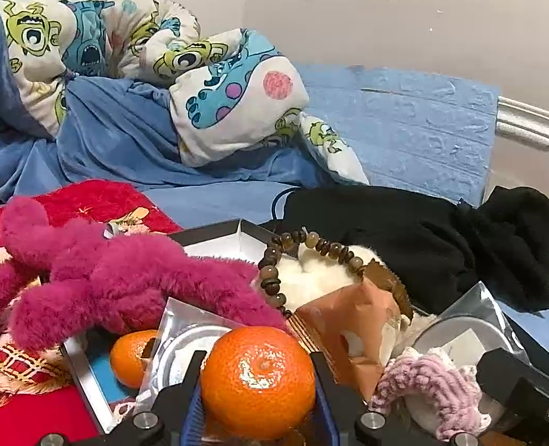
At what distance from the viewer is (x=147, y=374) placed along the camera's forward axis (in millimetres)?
104

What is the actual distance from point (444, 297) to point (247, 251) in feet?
0.646

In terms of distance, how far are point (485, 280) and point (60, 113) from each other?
88.3 centimetres

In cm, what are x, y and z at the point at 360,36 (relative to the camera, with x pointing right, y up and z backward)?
(26.7, 58.2, -84.3)

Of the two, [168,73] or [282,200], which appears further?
[168,73]

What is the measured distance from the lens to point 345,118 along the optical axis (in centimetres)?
91.6

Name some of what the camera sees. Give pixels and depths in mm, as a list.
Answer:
- crowded box (227, 232): 334 mm
- tangerine (258, 383): 82 mm

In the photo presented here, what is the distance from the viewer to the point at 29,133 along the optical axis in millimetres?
559

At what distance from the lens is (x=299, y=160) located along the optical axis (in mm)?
866

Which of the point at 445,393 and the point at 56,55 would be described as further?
the point at 56,55

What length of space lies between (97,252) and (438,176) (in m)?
0.772

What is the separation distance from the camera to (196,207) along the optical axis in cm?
55.0

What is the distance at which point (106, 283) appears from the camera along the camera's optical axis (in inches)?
5.79

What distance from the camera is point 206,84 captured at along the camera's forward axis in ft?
2.385

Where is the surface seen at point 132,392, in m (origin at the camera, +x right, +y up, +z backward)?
(-0.080, -0.093, -0.147)

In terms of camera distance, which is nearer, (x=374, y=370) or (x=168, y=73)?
(x=374, y=370)

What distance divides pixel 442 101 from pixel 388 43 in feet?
0.812

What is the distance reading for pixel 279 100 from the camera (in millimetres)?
755
